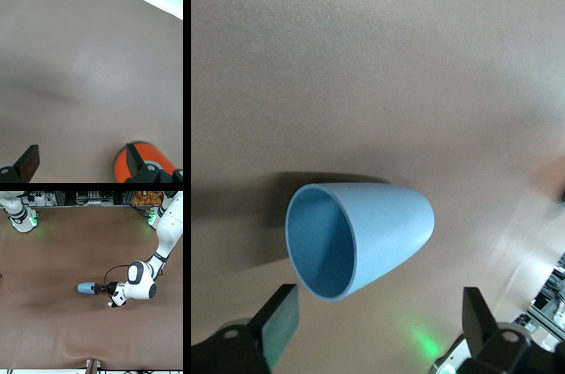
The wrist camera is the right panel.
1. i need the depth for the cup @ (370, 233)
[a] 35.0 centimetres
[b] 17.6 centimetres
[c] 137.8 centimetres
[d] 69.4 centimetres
b
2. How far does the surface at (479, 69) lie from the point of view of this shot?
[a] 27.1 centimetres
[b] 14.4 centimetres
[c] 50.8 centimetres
a
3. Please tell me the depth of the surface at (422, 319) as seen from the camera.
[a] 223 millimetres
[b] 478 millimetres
b
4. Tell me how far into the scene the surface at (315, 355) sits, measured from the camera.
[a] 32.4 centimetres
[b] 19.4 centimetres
a
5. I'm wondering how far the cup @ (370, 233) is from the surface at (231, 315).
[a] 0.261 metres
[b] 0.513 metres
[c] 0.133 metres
c
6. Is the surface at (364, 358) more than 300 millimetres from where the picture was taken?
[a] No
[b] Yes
b
